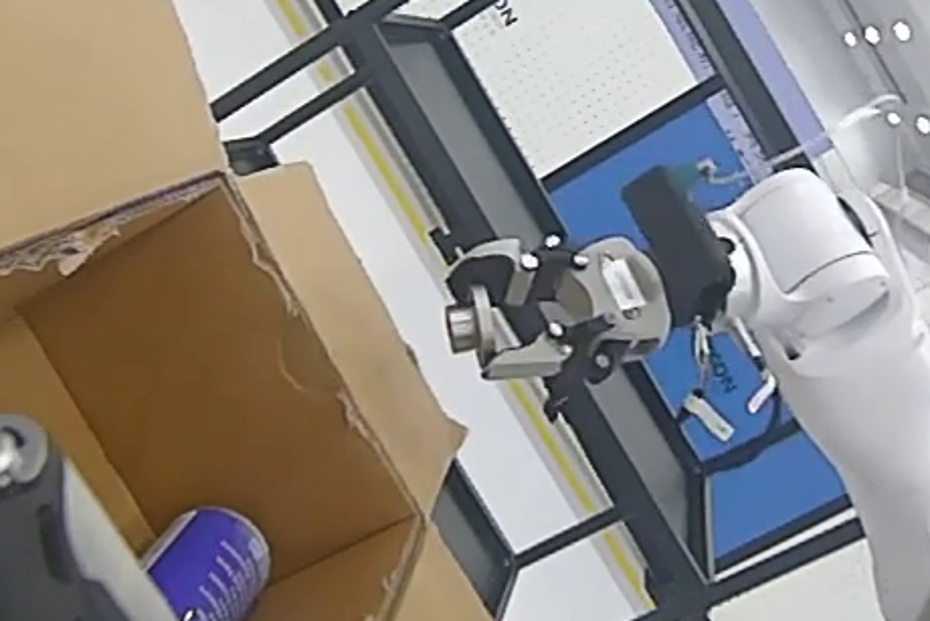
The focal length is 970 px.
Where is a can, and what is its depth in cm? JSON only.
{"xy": [209, 567], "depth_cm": 50.0}
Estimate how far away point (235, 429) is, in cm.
55.4
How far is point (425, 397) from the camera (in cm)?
66.0
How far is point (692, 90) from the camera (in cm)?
311.7
